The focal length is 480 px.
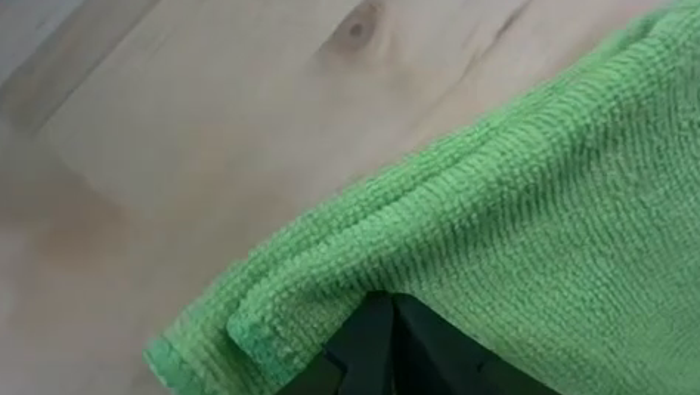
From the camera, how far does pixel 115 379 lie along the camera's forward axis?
0.096 meters

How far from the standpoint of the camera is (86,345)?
95mm

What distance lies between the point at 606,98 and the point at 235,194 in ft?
0.298

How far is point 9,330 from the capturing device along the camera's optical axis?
93 mm

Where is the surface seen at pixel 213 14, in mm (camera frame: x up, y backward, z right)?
(40, -107, -30)

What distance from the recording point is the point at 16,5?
9.9cm

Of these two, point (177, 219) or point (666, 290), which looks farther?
point (666, 290)

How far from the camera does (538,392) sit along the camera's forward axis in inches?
2.39

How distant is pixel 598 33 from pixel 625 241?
5.5 cm

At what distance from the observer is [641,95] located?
0.120m

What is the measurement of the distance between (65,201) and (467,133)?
0.090 metres

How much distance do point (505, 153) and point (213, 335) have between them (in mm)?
77

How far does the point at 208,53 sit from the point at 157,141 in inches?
0.88

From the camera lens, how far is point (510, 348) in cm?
11.1

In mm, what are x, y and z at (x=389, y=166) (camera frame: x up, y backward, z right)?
(7, -112, 9)

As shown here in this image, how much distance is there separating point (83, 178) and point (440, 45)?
8.6cm

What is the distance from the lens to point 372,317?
0.089 metres

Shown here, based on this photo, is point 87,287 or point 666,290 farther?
point 666,290

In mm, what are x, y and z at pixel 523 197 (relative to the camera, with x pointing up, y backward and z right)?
(0, -113, 41)

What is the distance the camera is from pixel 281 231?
105mm

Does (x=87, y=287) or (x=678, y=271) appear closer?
(x=87, y=287)
